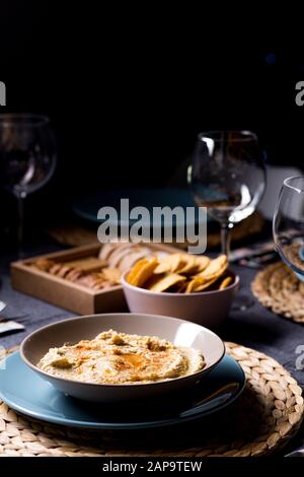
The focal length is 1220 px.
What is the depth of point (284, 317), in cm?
166.3
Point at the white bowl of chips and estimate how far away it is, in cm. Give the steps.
Location: (181, 288)
Endpoints: (122, 284), (235, 291)
Size in the image = sqrt((235 - 122)**2 + (291 - 284)**2) = 113 px
Actual size ~ 14.9 cm
Depth = focal length * actual size / size in the image = 1220 * 14.9 / 113 = 160.9 cm
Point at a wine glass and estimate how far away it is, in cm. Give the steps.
Location: (227, 178)
Endpoints: (227, 131), (228, 258)
Size in the image = sqrt((228 - 227)**2 + (258 - 131)**2) = 127 px
Actual size ~ 17.9 cm
Depth = focal length * actual size / size in the image = 1220 * 17.9 / 127 = 172.0 cm
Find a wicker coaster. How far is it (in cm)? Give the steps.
Location: (213, 239)
Endpoints: (49, 234), (261, 228)
Size in the image = sqrt((261 - 49)**2 + (234 - 228)**2) = 212 px
Actual size ~ 36.0 cm
Depth = focal length * actual size / size in the image = 1220 * 36.0 / 212 = 207.2 cm
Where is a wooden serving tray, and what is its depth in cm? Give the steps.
Location: (69, 288)
Endpoints: (12, 282), (174, 252)
Size in the image = sqrt((174 - 12)**2 + (282 - 252)**2) = 165 px
Actual size ~ 23.0 cm
Depth = focal length * actual size / size in the image = 1220 * 23.0 / 165 = 170.1 cm
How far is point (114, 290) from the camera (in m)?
1.667
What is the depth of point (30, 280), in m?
1.755
